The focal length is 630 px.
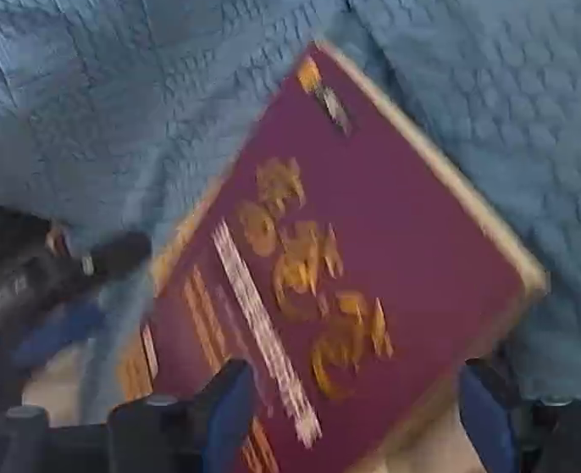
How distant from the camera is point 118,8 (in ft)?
1.28

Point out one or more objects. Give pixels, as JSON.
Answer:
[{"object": "purple book", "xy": [344, 252]}]

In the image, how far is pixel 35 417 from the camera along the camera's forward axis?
89mm

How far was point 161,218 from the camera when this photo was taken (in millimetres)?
400

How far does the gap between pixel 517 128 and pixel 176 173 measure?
0.796ft

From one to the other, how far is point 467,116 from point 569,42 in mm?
44

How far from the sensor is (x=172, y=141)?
0.39 metres

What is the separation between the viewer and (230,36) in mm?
369

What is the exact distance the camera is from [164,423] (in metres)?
0.09

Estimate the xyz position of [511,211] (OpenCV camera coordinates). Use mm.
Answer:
(67, -8, 185)

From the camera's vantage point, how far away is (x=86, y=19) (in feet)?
1.29

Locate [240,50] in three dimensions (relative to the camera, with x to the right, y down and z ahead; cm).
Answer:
(-3.0, -10.7, 35.3)

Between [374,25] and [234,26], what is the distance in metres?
0.14

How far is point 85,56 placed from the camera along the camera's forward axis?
0.41m
